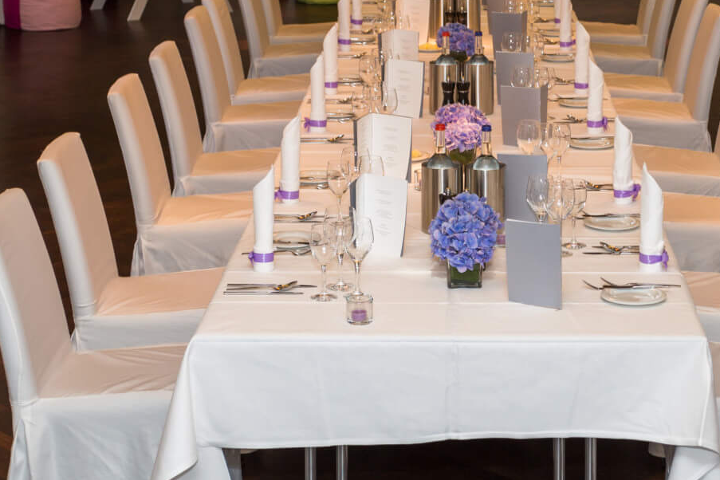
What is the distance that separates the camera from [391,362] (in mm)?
3223

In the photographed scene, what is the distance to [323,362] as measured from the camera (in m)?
3.23

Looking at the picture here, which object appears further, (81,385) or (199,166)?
(199,166)

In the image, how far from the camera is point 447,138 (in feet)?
12.6

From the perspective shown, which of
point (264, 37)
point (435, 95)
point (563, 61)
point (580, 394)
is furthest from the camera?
point (264, 37)

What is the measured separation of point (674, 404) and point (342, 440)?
0.67 m

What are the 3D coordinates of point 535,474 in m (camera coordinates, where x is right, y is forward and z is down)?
(0.45, 4.16, 0.60)

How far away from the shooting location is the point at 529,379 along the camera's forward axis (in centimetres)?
322

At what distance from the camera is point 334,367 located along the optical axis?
3233 millimetres

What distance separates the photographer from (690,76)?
6.37 meters

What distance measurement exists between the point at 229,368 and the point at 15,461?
2.22 feet

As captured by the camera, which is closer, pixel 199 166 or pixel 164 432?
pixel 164 432

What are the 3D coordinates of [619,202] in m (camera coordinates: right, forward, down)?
(0.66, 4.10, -0.10)

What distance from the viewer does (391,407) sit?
10.7 feet

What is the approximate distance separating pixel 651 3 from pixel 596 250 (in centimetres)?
453

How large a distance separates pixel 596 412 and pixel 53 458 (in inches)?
48.6

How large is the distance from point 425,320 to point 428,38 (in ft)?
12.2

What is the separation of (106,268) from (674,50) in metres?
3.38

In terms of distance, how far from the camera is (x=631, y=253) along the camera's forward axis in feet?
12.0

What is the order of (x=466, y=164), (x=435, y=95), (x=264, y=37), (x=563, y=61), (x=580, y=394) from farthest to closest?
(x=264, y=37) > (x=563, y=61) > (x=435, y=95) > (x=466, y=164) > (x=580, y=394)

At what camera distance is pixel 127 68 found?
10009mm

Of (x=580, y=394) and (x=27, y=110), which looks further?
(x=27, y=110)

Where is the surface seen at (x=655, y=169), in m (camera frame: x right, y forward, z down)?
(0.99, 5.35, -0.24)
